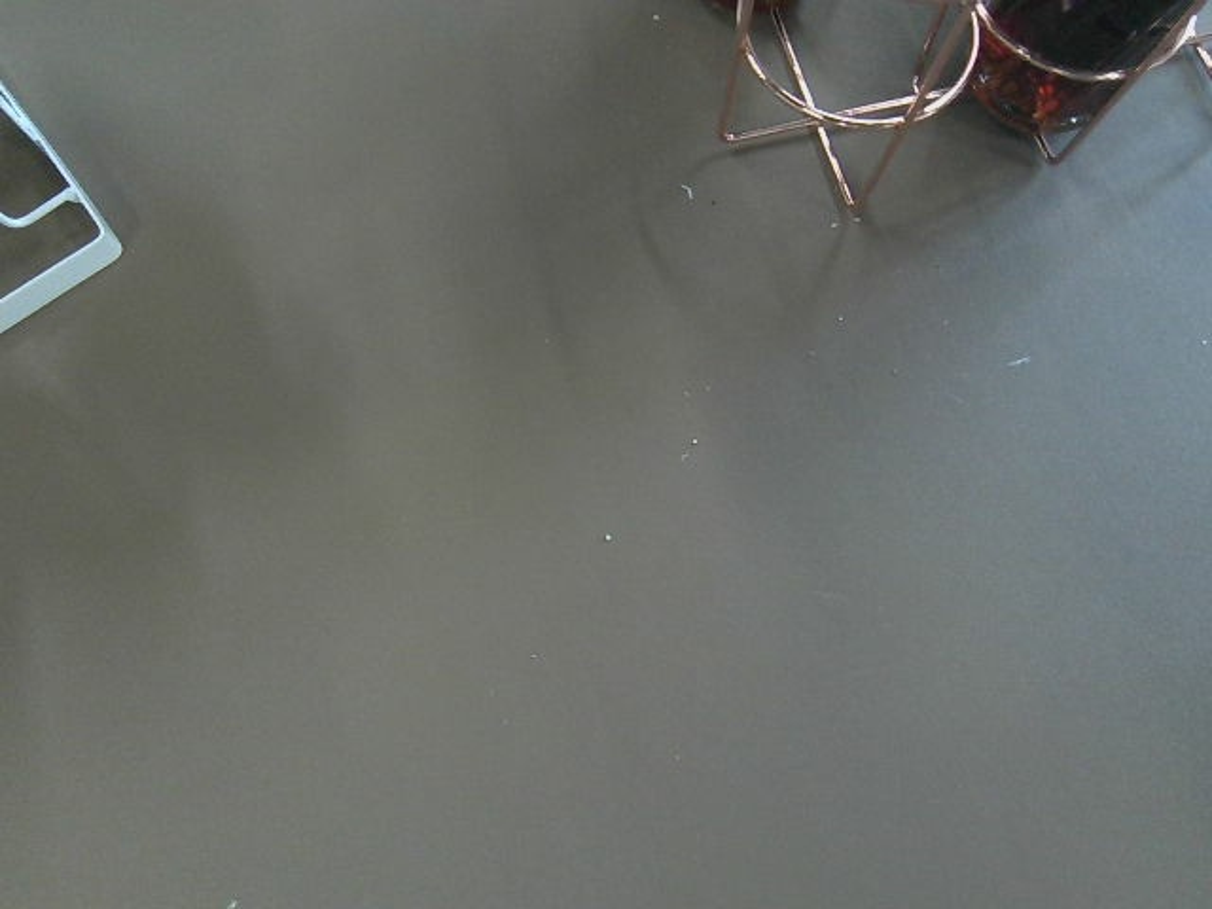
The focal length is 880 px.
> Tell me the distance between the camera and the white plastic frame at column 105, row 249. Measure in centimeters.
33.8 centimeters.
